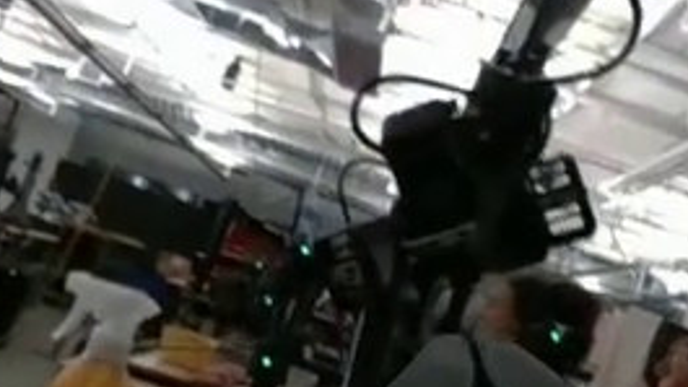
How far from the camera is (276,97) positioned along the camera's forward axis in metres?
5.845

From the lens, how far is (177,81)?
5.892 m

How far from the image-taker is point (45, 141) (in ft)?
19.056

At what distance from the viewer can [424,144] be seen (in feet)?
1.813

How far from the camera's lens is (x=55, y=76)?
5877 mm

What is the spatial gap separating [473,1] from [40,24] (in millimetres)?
3077

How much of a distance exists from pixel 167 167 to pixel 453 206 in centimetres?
546.3

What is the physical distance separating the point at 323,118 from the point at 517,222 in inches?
209.56

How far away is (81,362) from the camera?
0.680 m

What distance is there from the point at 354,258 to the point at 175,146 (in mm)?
5459

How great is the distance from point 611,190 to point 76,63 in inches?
145.97

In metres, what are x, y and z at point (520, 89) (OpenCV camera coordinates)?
(0.125, -0.073, 0.590)

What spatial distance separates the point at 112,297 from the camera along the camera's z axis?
0.698 metres

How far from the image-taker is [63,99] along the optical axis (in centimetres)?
587.3

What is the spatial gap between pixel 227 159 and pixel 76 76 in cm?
116.6

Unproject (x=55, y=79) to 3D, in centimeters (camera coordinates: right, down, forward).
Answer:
(-193.9, -76.7, 587.6)

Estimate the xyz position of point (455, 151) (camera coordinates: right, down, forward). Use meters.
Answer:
(0.074, -0.027, 0.553)

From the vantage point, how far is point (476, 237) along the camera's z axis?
19.70 inches
